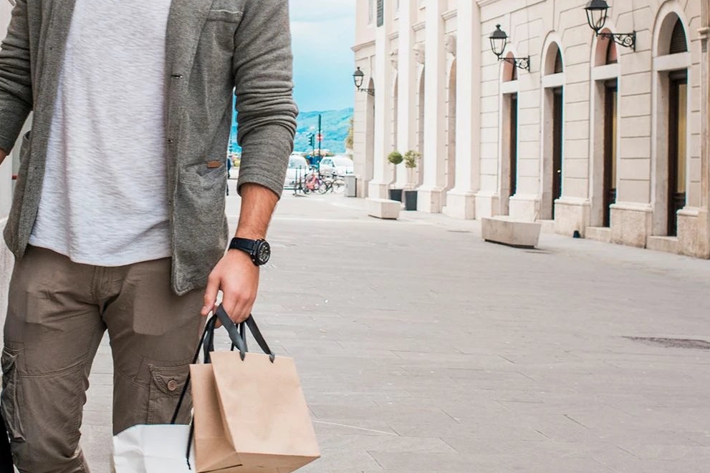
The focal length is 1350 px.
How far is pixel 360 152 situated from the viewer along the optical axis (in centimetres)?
4966

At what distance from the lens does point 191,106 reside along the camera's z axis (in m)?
2.92

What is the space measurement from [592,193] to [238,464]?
77.0ft

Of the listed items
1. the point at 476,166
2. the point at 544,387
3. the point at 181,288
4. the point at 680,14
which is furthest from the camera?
the point at 476,166

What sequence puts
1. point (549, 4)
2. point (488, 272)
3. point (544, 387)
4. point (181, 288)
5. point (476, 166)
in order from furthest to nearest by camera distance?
point (476, 166) > point (549, 4) > point (488, 272) > point (544, 387) > point (181, 288)

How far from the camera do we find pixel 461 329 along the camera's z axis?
10923 mm

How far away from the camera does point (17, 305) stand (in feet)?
9.60

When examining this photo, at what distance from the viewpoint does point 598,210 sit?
999 inches

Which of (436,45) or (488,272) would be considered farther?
(436,45)

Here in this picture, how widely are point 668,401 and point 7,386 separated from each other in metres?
5.46

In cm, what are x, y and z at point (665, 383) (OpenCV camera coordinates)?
(192, 90, 845)

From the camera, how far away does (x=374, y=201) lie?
33.2 meters

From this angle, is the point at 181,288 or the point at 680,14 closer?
the point at 181,288

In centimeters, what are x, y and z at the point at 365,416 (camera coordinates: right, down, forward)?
(5, 92, 693)

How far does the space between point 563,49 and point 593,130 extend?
246 cm

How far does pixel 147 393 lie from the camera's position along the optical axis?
2.95m

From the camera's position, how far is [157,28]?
9.67ft

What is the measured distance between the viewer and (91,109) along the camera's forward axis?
295 centimetres

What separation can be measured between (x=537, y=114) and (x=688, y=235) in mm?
8347

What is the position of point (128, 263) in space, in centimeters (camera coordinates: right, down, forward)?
(-49, 6, 291)

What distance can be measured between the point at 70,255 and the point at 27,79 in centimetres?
54

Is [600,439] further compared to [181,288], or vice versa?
[600,439]

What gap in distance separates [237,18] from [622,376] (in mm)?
6212
